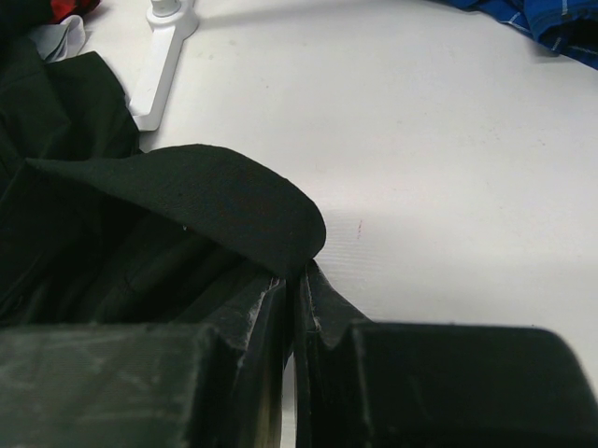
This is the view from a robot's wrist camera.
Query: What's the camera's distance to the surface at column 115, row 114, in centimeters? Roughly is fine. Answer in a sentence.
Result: The camera is separated from the surface at column 115, row 114 by 38 cm.
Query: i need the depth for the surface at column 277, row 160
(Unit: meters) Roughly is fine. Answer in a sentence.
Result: The surface at column 277, row 160 is at a depth of 0.34 m.
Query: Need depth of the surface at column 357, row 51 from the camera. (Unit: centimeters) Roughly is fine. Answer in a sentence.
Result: In camera coordinates, the surface at column 357, row 51 has a depth of 39 cm.
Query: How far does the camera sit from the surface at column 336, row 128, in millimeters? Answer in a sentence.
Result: The surface at column 336, row 128 appears at a camera distance of 346 mm.
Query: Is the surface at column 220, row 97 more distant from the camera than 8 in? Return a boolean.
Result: True
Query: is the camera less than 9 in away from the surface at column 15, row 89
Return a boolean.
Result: False
